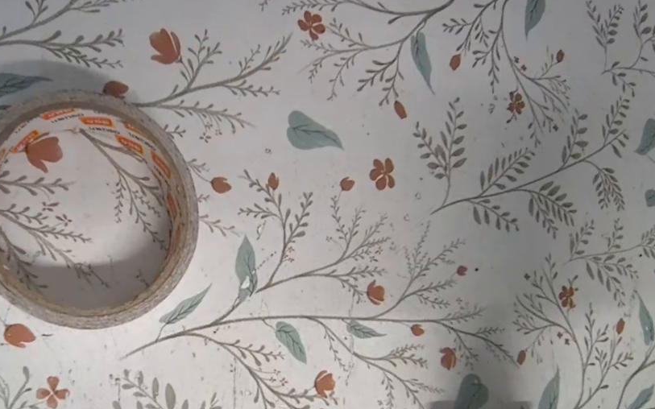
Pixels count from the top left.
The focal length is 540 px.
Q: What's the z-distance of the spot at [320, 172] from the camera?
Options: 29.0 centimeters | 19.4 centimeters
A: 29.0 centimeters
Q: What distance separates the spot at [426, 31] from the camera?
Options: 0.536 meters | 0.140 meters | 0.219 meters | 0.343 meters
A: 0.343 meters
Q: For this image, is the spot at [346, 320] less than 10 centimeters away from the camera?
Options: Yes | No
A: No
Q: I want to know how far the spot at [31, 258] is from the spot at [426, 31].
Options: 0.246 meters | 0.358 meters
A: 0.246 meters
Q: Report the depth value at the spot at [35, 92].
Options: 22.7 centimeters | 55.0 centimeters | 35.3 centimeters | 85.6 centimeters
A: 22.7 centimeters
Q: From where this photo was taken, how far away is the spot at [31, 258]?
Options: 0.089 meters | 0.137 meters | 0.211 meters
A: 0.211 meters
